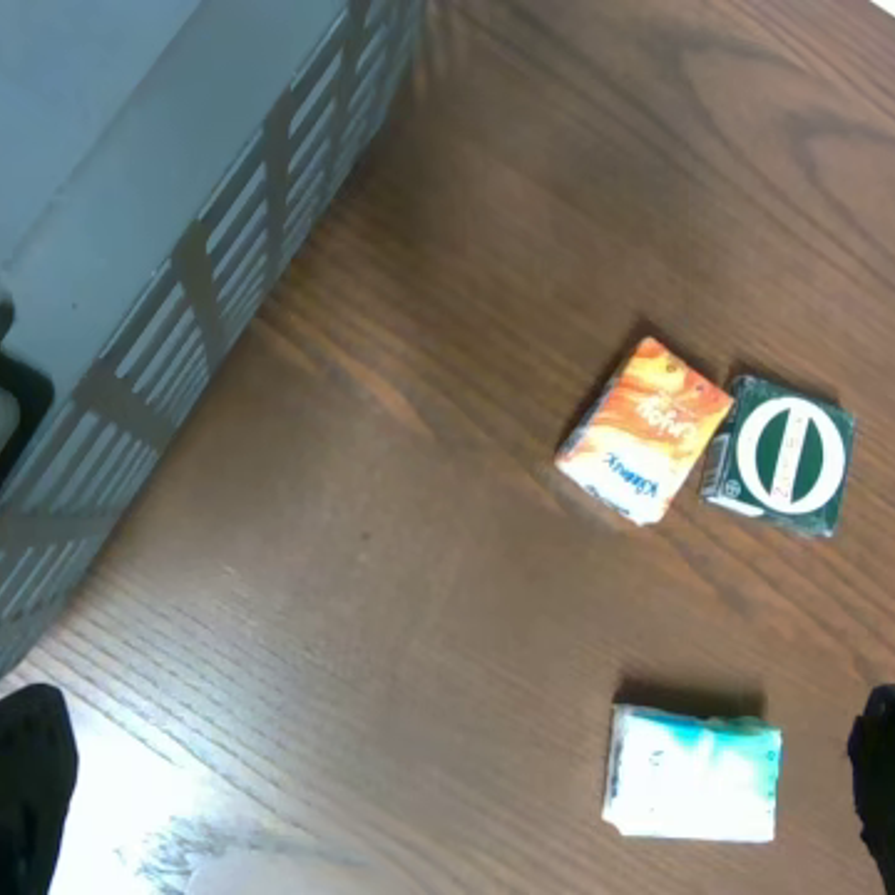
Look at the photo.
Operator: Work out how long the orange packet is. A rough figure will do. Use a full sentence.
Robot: The estimated length of the orange packet is 3 inches.
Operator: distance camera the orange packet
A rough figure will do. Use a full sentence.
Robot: The orange packet has a depth from the camera of 15 inches.
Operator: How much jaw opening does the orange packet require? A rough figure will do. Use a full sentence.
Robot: For the orange packet, the width is 2 inches.
